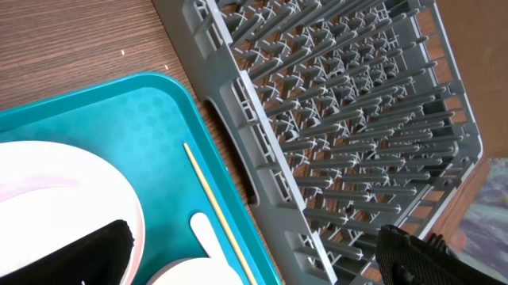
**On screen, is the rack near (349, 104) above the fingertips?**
Yes.

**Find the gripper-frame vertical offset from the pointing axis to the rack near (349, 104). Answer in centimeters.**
Down by 6.4 centimeters.

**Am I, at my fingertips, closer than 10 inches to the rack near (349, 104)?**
No.

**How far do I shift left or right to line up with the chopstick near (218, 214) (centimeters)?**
Left by 4.6 centimeters.

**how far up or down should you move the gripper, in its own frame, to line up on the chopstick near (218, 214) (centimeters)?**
Down by 15.3 centimeters.

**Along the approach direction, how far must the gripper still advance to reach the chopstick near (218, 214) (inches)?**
About 7.2 inches.

